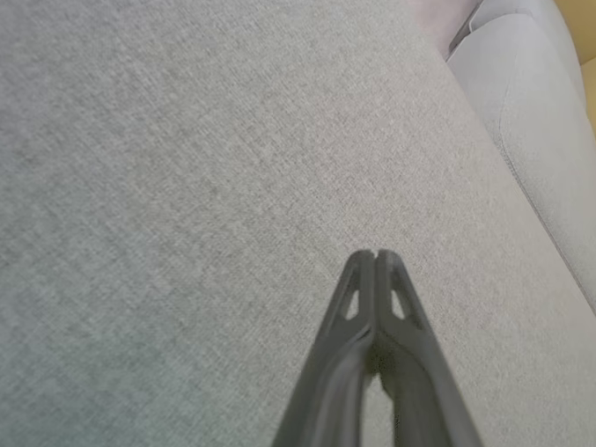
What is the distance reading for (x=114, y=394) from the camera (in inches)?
4.64

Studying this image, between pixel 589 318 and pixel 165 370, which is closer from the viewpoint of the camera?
pixel 165 370

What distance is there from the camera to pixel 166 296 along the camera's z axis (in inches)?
5.22

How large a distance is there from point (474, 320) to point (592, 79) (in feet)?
7.709

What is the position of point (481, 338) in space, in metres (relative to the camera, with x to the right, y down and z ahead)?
(0.102, 0.065, 0.226)

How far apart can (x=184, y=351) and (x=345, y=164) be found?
10.9cm

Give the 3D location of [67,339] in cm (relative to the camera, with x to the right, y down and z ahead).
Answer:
(-5.7, 2.9, 11.6)

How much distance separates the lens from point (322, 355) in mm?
72

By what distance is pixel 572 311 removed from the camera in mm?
349

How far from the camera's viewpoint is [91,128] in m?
0.134

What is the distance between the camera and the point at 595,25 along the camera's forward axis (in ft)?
7.065

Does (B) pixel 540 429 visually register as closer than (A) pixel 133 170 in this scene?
No

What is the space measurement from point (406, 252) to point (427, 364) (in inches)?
5.70

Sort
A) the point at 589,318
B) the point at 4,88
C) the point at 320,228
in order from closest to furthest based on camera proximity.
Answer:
the point at 4,88
the point at 320,228
the point at 589,318

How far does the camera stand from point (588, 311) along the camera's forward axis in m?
0.405

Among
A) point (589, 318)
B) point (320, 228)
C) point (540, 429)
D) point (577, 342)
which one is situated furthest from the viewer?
point (589, 318)

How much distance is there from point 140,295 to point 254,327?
0.121ft

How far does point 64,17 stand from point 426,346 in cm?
14.1

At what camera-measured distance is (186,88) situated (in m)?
0.158

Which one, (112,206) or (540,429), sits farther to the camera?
(540,429)

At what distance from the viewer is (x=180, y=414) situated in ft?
0.411

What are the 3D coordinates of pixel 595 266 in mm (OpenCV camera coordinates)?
(495, 72, 643)

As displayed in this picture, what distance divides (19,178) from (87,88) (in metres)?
0.034
